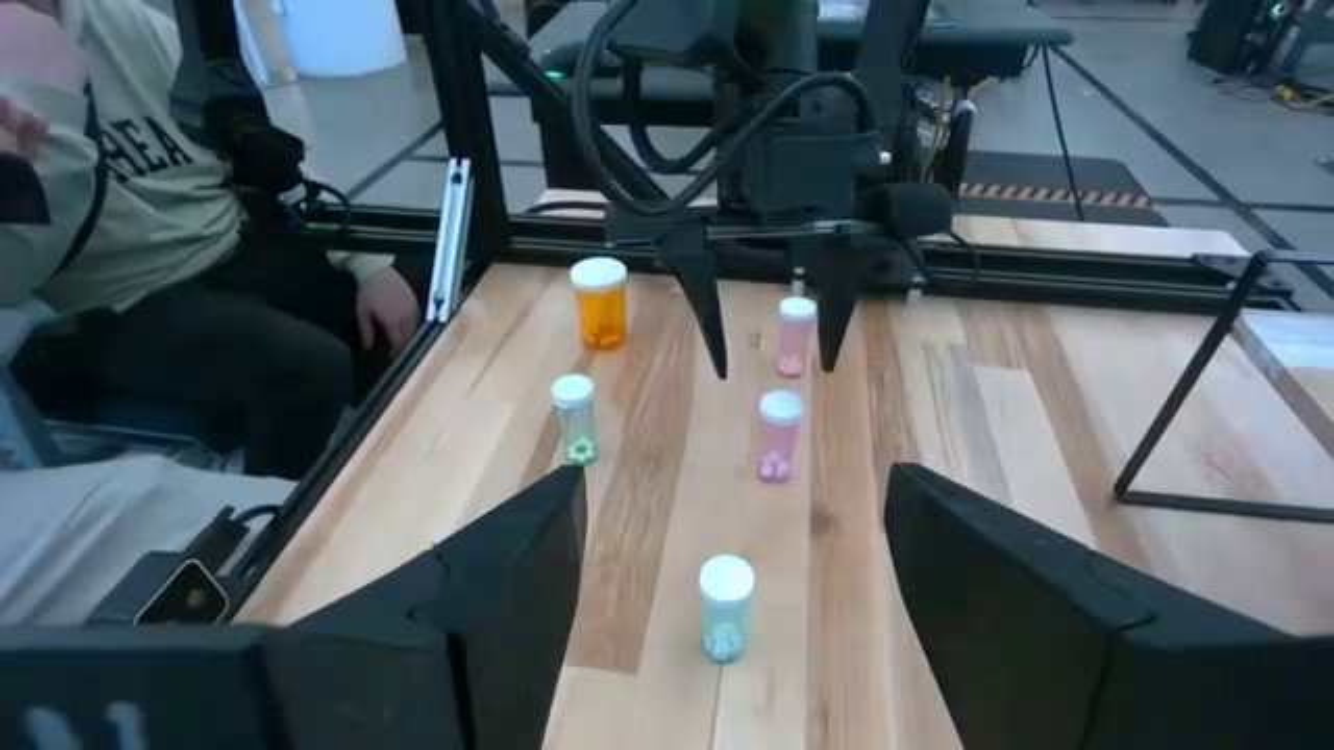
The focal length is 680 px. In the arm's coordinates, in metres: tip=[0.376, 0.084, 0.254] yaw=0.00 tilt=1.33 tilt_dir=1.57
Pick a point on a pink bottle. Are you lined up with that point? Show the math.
Pink bottle: at (795, 332)
Going straight down, the gripper lands: below the picture
Offset right in the picture ≈ 0.075 m
Offset up in the picture ≈ 0.365 m
Picture right, in the arm's axes = (cos(yaw), sin(yaw)) = (cos(0.00), sin(0.00)) = (1.000, 0.000)
Picture up, in the arm's axes = (-sin(yaw), cos(yaw)) = (0.000, 1.000)
Move = offset right · picture right + offset up · picture up = 0.075 · (1.000, 0.000) + 0.365 · (0.000, 1.000) = (0.075, 0.365) m
New position = tip + move = (0.376, 0.084) + (0.075, 0.365) = (0.451, 0.449) m
Length of the move = √(0.075² + 0.365²) = 0.373 m
Lined up (within 0.02 m)? 0.373 ≥ 0.02, so no
